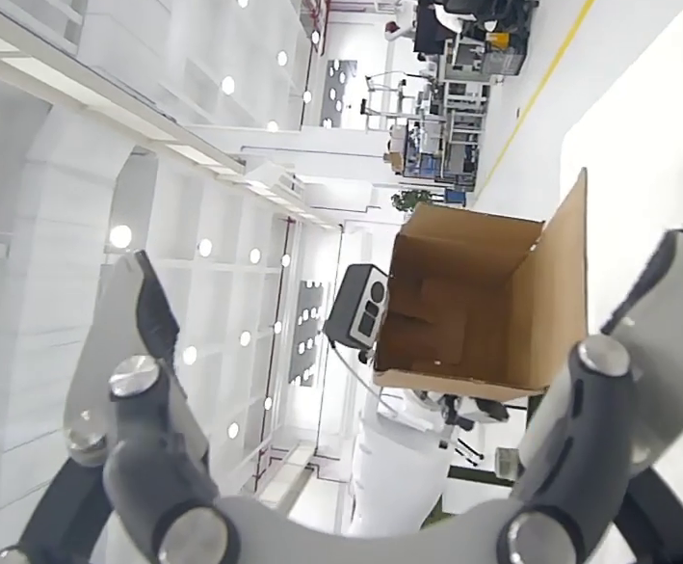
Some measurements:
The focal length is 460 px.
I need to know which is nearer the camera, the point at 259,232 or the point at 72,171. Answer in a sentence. Comparing the point at 259,232 with the point at 72,171, the nearer to the camera is the point at 72,171.
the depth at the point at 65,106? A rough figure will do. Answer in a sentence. The depth of the point at 65,106 is 11 feet.
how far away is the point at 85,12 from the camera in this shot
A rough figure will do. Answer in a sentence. The depth at the point at 85,12 is 11 feet.
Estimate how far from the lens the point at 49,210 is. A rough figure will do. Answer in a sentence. From the lens, the point at 49,210 is about 12 feet away.
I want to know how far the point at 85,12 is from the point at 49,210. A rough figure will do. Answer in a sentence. The segment joining the point at 85,12 and the point at 49,210 has a length of 5 feet.
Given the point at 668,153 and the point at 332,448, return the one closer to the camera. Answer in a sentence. Of the point at 668,153 and the point at 332,448, nearest the camera position is the point at 668,153.
